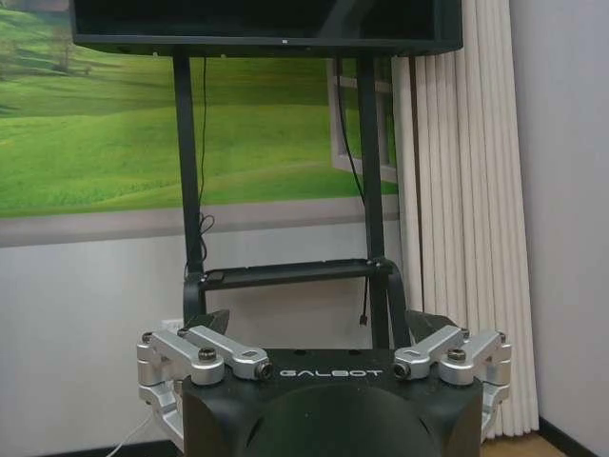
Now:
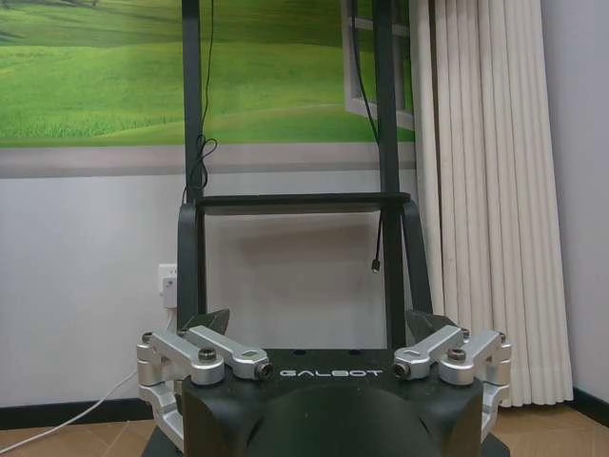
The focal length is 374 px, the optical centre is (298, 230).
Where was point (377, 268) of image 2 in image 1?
[364, 323]
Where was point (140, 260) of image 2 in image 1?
[145, 317]
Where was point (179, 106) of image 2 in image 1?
[174, 170]
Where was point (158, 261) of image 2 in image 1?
[161, 317]
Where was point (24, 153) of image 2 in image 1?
[27, 222]
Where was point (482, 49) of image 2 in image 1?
[460, 112]
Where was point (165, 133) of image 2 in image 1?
[162, 197]
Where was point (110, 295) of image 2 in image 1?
[119, 350]
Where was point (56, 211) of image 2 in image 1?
[62, 275]
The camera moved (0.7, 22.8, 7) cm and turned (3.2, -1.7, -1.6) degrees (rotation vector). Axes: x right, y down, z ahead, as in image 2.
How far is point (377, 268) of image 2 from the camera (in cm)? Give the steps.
Match in image 1: (364, 323)
Lens distortion: small
Corrected for the turn = (364, 323) rotated by (-3.2, 1.7, 1.6) degrees = (374, 348)
Shift in y = 348 - 268 = 80 px
Pixels from centre = 348 - 230 = 118 px
Depth = (focal length * move down - pixels from centre * move ahead) / shift = (374 * 22.8 - 118 * 7) / 80 = (8527.2 - 826) / 80 = 7701.2 / 80 = 96.3 cm
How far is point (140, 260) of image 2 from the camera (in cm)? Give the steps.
Match in image 1: (145, 317)
Lens distortion: small
Corrected for the turn = (145, 317) rotated by (-3.2, 1.7, 1.6) degrees = (153, 334)
Shift in y = 334 - 260 = 74 px
Pixels from centre = 334 - 230 = 104 px
Depth = (focal length * move down - pixels from centre * move ahead) / shift = (374 * 22.8 - 104 * 7) / 74 = (8527.2 - 728) / 74 = 7799.2 / 74 = 105.4 cm
